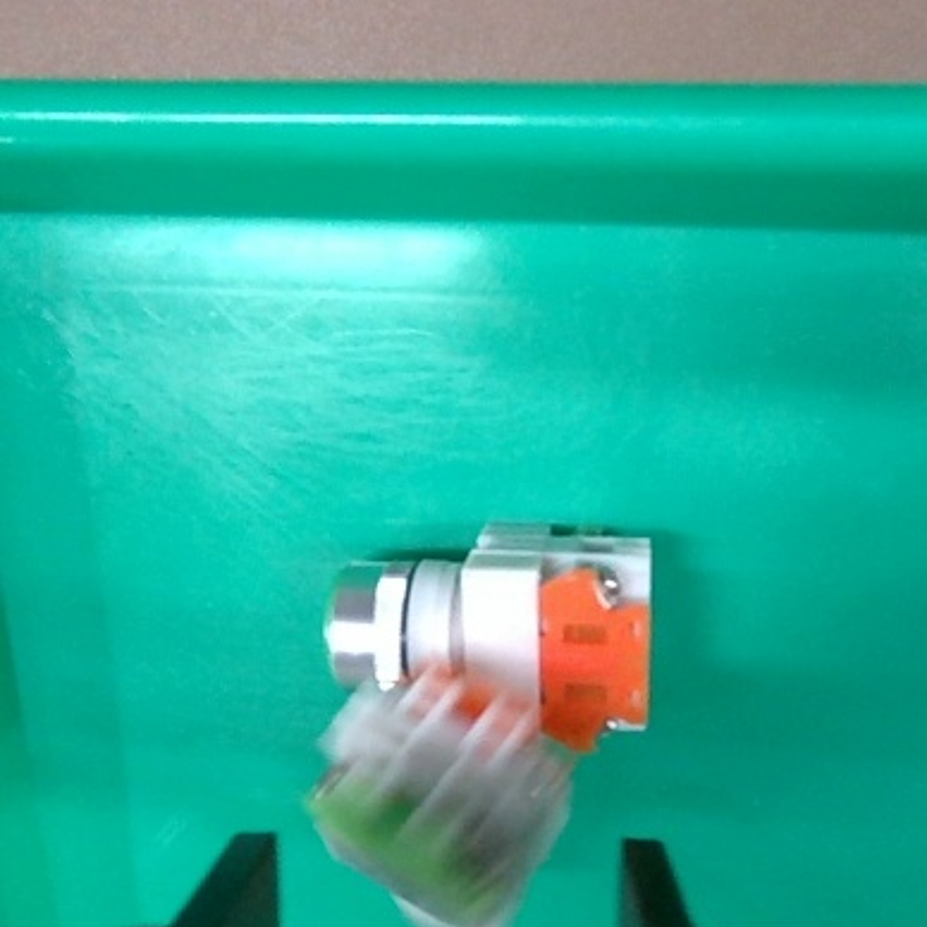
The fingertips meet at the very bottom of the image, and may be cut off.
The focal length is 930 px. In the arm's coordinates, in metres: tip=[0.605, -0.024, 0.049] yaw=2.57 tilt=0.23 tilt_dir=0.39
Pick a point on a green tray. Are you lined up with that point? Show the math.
Green tray: pixel (149, 354)
Where the gripper would land: (446, 917)
Offset right in the picture ≈ -0.068 m
Offset up in the picture ≈ 0.097 m
Picture right, in the arm's axes = (cos(yaw), sin(yaw)) = (cos(2.57), sin(2.57)) = (-0.841, 0.541)
Picture up, in the arm's axes = (-sin(yaw), cos(yaw)) = (-0.541, -0.841)
Move = offset right × picture right + offset up × picture up = -0.068 × (-0.841, 0.541) + 0.097 × (-0.541, -0.841) = (0.005, -0.118) m
Goal = tip + move = (0.605, -0.024) + (0.005, -0.118) = (0.610, -0.142) m
Length of the move = √(0.005² + (-0.118)²) = 0.118 m
Lined up (within 0.02 m)? 0.118 ≥ 0.02, so no
